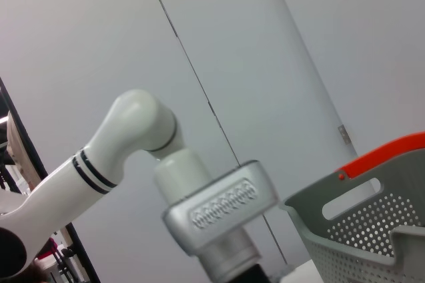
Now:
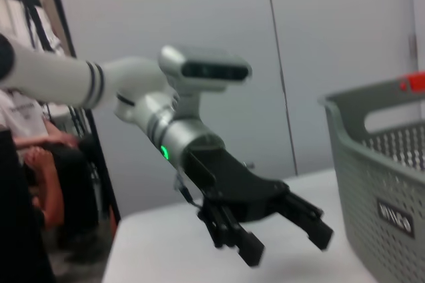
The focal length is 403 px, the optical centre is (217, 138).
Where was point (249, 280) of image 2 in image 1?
out of view
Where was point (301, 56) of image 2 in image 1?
[258, 163]
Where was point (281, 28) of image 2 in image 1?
[235, 146]
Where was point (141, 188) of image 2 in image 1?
out of view
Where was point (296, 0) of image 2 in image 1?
[241, 122]
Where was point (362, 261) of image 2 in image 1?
out of view
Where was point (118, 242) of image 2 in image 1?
out of view
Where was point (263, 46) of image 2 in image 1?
[224, 163]
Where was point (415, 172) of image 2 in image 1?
[362, 252]
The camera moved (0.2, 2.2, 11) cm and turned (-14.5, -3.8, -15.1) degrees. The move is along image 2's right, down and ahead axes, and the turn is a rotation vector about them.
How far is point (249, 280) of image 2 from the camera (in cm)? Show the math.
In image 1: out of view, so can't triangulate
Depth by eye ≈ 47.8 cm
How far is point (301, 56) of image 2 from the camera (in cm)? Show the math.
In image 1: (258, 163)
Lens distortion: small
Corrected for the turn = (258, 163) rotated by (14.5, 3.8, 15.1) degrees = (291, 75)
Shift in y = 75 - 56 = 19 px
Pixels from centre = 75 - 138 = -63 px
Depth = (focal length × move down - pixels from centre × move ahead) / shift = (403 × 2.2 - (-63) × 11) / 19 = (886.6 - (-693)) / 19 = 1579.6 / 19 = 83.1 cm
